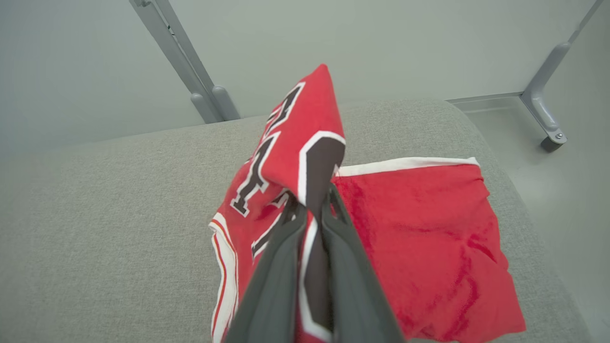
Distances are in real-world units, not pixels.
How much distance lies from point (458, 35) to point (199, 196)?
681 mm

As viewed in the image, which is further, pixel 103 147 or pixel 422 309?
pixel 103 147

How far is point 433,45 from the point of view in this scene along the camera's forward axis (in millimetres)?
584

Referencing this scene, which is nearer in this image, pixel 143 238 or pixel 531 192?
pixel 143 238

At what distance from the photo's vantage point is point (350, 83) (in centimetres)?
67.2

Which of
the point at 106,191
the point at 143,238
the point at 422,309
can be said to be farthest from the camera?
the point at 106,191

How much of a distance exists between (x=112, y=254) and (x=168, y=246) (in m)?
0.072

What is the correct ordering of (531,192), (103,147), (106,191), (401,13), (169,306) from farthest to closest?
(531,192), (401,13), (103,147), (106,191), (169,306)

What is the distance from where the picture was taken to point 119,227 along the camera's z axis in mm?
296

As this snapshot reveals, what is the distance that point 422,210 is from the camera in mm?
229

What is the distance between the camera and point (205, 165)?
34.8cm

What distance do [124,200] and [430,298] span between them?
0.382m

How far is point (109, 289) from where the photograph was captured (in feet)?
0.839

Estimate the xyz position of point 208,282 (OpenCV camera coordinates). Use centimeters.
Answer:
(-10.3, 12.0, 25.3)

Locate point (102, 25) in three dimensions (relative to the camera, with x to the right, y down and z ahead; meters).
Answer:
(-0.451, -0.327, 0.502)

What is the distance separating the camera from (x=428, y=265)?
8.27 inches

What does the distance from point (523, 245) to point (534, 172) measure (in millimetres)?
653

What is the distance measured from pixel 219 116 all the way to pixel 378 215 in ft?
2.155

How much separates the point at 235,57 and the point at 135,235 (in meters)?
0.485

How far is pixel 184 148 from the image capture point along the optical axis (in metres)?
0.377

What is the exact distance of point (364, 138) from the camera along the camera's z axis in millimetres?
345

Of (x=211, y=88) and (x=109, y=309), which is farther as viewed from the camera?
(x=211, y=88)

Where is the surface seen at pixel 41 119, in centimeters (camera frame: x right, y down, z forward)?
(-83.1, -16.5, 70.4)
